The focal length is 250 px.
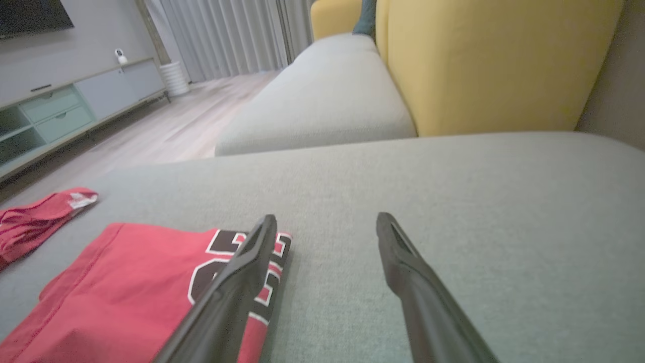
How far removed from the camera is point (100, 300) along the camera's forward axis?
19.9 cm

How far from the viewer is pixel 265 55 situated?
11.227ft

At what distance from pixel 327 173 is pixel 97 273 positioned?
282 millimetres

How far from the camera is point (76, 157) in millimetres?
1895

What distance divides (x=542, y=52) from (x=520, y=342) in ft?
1.656

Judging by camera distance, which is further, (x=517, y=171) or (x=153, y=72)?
(x=153, y=72)

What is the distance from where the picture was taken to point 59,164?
1830mm

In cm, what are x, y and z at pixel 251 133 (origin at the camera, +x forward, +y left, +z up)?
(67.5, 19.4, 18.6)

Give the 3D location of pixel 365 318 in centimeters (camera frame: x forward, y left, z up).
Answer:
(20.0, -3.5, -9.5)

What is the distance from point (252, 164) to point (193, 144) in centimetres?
145.3

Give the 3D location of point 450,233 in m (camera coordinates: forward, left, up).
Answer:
(0.248, -0.128, -0.032)

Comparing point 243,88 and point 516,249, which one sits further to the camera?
point 243,88

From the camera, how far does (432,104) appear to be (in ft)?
1.797

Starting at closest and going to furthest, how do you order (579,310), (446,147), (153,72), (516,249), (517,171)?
(579,310) → (516,249) → (517,171) → (446,147) → (153,72)

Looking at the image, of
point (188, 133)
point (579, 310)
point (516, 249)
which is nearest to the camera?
point (579, 310)

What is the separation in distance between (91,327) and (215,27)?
4.172m

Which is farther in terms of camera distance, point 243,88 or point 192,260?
point 243,88

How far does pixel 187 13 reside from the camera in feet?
10.541

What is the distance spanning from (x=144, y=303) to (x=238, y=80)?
3.667 metres

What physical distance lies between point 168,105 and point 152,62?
445 mm

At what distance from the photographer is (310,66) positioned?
1201 mm

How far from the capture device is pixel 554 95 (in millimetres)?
460

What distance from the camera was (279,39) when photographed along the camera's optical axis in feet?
10.703
